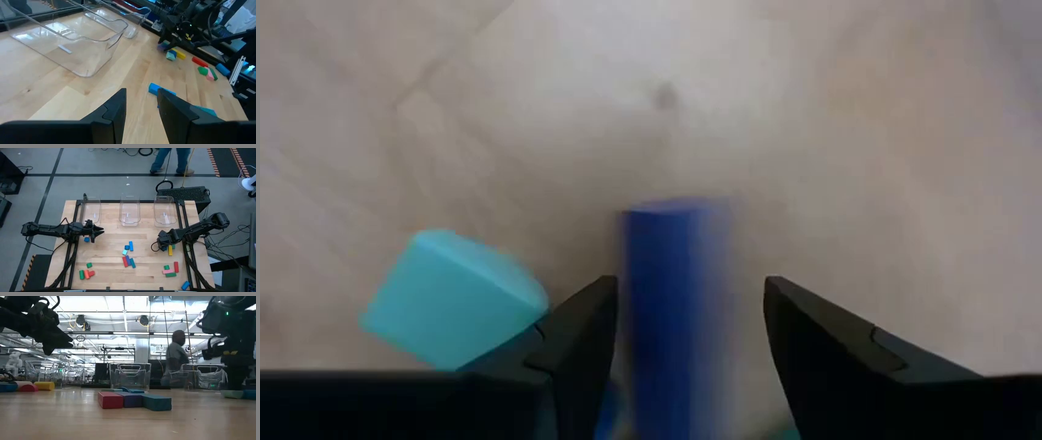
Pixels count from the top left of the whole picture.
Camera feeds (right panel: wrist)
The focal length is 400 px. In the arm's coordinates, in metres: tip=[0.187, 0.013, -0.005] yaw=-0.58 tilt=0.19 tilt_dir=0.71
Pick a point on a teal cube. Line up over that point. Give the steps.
Teal cube: pixel (450, 300)
Where the gripper would land: (687, 278)
Offset right in the image: about -0.062 m
Offset up in the image: about 0.001 m
Image right, in the arm's axes = (cos(yaw), sin(yaw)) = (cos(-0.58), sin(-0.58)) = (0.836, -0.548)
Image up, in the arm's axes = (-sin(yaw), cos(yaw)) = (0.548, 0.836)
Move = offset right * image right + offset up * image up = -0.062 * (0.836, -0.548) + 0.001 * (0.548, 0.836) = (-0.051, 0.035) m
New position = tip + move = (0.187, 0.013) + (-0.051, 0.035) = (0.136, 0.048) m
Distance to move = sqrt((-0.051)^2 + 0.035^2) = 0.062 m
Already lined up (within 0.02 m)? 0.062 >= 0.02, so no
